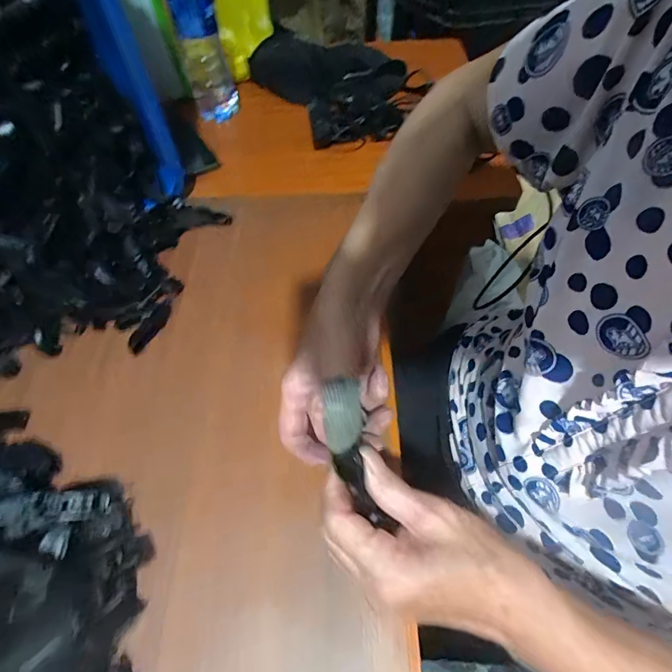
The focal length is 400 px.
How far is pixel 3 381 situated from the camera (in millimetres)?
399

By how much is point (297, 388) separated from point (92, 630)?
209 mm

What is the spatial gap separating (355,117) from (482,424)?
0.483 m

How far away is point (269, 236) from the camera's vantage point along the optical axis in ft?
1.696

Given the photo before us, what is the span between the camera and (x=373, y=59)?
34.80 inches

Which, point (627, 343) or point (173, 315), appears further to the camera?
point (173, 315)

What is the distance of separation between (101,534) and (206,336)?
0.202 metres

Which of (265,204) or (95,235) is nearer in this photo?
(95,235)

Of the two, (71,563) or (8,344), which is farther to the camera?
(8,344)

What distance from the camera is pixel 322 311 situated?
0.928ft

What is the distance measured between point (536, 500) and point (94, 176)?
563mm

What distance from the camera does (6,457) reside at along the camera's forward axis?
0.348m

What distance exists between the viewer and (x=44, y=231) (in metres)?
0.438

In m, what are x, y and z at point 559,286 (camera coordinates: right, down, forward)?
(0.158, -0.035, 0.281)

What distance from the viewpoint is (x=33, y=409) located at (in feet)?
1.260

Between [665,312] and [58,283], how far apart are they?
523mm

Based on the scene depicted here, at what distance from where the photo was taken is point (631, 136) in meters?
0.224

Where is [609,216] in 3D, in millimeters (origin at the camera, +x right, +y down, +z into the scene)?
(165, -72, 239)

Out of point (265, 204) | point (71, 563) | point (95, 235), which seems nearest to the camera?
point (71, 563)

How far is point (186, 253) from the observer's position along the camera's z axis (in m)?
0.484

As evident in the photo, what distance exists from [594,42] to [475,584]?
1.027 feet

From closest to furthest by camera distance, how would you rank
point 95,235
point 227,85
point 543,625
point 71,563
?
1. point 543,625
2. point 71,563
3. point 95,235
4. point 227,85

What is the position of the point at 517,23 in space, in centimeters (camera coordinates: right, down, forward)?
(49.5, -85.6, 108.4)
